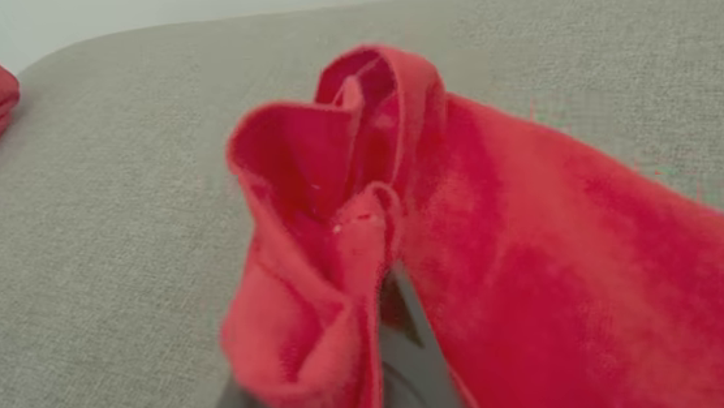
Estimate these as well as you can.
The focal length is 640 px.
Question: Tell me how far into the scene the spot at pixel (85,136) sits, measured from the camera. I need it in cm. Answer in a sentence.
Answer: The spot at pixel (85,136) sits 38.9 cm from the camera.

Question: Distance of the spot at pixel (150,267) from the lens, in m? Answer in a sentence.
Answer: The camera is separated from the spot at pixel (150,267) by 0.266 m.

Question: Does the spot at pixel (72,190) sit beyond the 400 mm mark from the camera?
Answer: No.

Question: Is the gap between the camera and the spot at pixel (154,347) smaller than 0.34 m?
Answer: Yes.

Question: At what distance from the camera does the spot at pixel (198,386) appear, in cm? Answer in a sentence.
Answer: The spot at pixel (198,386) sits 21.4 cm from the camera.

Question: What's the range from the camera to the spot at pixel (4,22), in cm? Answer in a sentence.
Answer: The camera is separated from the spot at pixel (4,22) by 87.4 cm.

